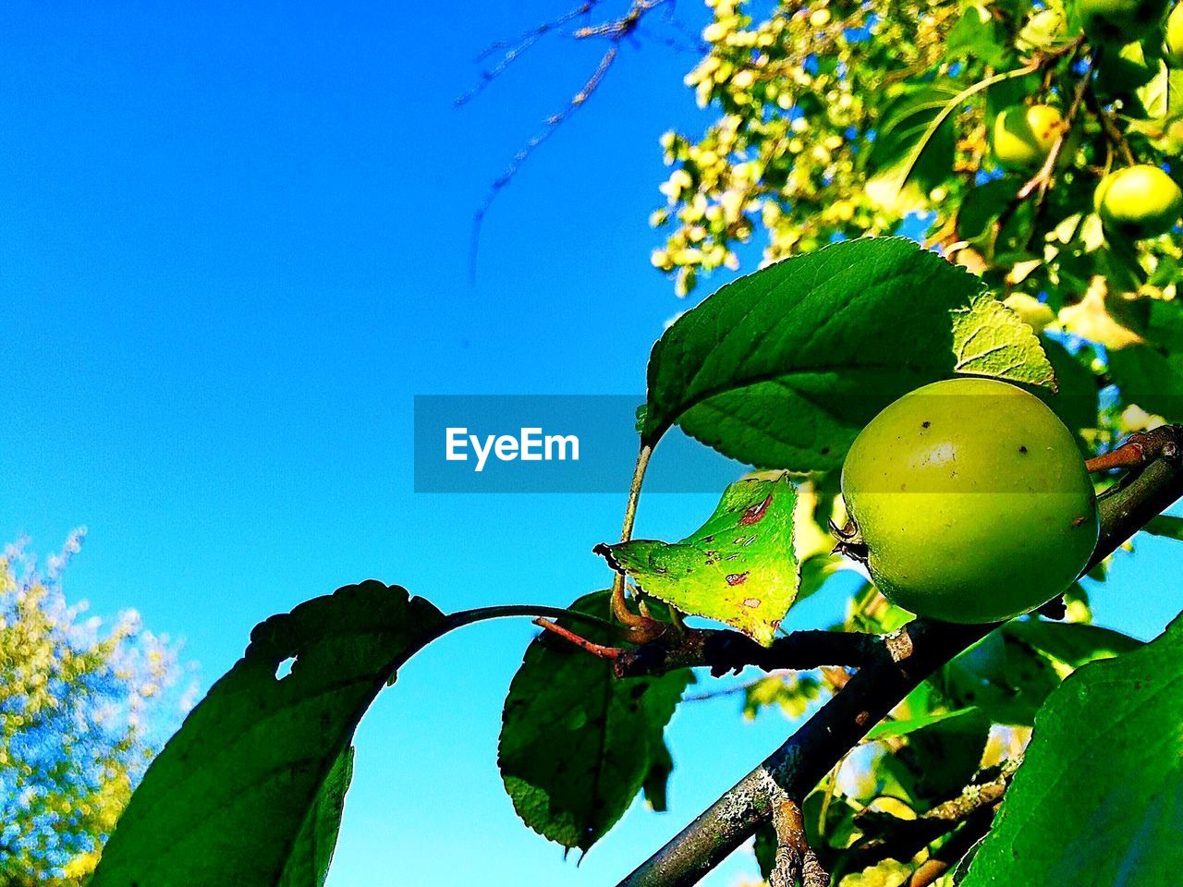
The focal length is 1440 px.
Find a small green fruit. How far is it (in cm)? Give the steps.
Pixel: (970, 501)
Edge pixels: (861, 431), (1079, 571)
Size in pixels = √((1079 - 861)² + (571 - 431)²) = 259 px
True size ≈ 4.7 cm
Distance = focal length × true size / size in pixels = 1440 × 4.7 / 259 = 26.1 cm
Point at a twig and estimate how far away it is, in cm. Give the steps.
Pixel: (755, 655)
Edge pixels: (617, 658), (907, 646)
Size in pixels = √((907 - 617)² + (658 - 646)²) = 290 px
True size ≈ 5.4 cm
Distance = focal length × true size / size in pixels = 1440 × 5.4 / 290 = 26.8 cm
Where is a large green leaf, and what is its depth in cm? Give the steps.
Pixel: (826, 351)
Edge pixels: (649, 397), (1010, 312)
Size in pixels = √((1010 - 649)² + (397 - 312)²) = 371 px
True size ≈ 7.4 cm
Distance = focal length × true size / size in pixels = 1440 × 7.4 / 371 = 28.7 cm
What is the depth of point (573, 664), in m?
0.331
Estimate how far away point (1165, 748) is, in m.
0.232
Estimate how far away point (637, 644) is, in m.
0.280
